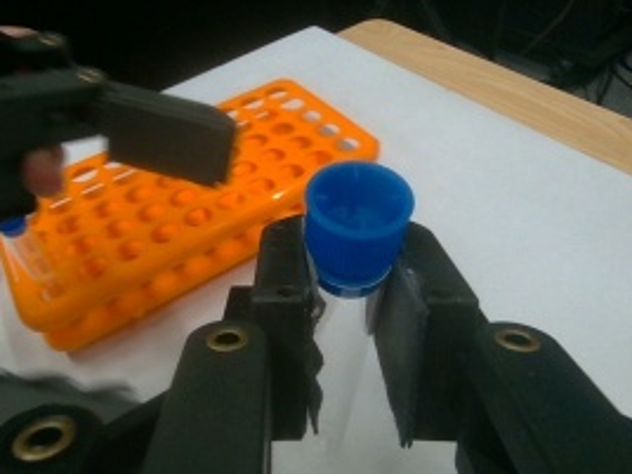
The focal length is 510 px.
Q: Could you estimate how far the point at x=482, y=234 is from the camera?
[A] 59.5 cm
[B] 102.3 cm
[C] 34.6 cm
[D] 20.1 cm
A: C
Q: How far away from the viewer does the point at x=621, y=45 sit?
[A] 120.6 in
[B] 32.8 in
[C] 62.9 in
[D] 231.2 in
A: C
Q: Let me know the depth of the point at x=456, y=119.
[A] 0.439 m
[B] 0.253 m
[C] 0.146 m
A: A
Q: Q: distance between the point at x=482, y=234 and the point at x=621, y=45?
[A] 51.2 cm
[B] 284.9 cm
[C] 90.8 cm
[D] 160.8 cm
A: D
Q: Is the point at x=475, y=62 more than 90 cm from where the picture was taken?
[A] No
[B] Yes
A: A
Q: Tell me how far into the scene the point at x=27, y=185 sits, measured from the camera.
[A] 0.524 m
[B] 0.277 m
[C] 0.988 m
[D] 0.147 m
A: D
